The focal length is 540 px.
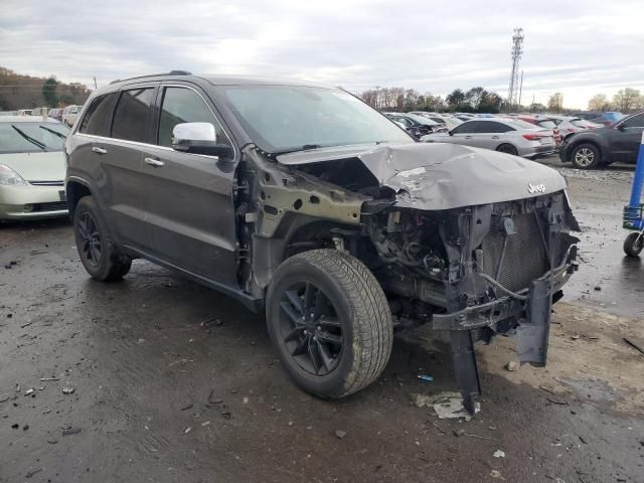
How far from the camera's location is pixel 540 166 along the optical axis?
11.6 feet

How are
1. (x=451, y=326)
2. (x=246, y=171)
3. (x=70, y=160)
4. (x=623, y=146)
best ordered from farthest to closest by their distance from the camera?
(x=623, y=146), (x=70, y=160), (x=246, y=171), (x=451, y=326)

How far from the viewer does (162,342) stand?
4.17 metres

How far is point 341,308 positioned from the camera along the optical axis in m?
3.02

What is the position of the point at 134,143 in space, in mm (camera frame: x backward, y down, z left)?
(-4539, -822, 1573)

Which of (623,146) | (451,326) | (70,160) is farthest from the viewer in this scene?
(623,146)

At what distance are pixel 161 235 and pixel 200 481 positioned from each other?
2.22m

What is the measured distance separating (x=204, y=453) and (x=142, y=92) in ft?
10.1

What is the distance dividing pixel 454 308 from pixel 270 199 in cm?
133

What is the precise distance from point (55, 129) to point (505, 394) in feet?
29.9

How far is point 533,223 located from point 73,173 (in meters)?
4.34

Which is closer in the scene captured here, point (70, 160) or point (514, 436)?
point (514, 436)

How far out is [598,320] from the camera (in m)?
4.47

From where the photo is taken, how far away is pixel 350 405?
10.6 feet

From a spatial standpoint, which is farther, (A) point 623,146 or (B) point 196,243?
(A) point 623,146

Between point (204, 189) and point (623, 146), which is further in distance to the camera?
point (623, 146)

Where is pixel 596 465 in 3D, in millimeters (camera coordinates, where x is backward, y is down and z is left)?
(-2678, 1107, -1356)

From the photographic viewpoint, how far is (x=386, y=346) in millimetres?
3061

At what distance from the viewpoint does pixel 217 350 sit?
13.1 feet

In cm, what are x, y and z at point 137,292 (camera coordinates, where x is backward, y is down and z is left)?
(-534, 50, 182)

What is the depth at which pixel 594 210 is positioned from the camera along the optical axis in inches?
365

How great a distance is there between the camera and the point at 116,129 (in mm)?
4852

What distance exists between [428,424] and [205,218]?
204 centimetres
